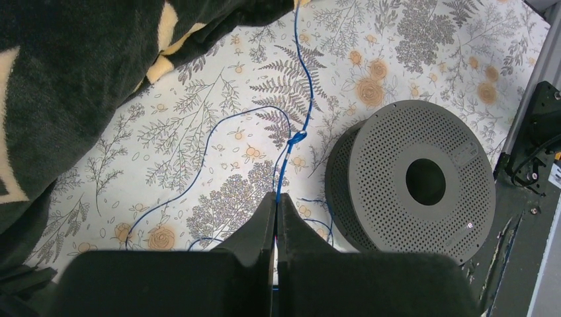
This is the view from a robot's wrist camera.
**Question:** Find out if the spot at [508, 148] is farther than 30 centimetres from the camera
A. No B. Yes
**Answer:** B

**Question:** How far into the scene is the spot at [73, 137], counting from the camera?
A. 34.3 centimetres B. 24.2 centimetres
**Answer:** B

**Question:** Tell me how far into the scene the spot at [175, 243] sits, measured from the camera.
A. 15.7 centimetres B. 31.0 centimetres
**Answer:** B

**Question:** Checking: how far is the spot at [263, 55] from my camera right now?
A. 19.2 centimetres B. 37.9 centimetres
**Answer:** B

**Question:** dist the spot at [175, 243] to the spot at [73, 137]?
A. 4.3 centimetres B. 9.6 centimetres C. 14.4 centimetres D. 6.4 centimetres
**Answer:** C

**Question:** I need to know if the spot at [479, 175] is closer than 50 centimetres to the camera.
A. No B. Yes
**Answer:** B

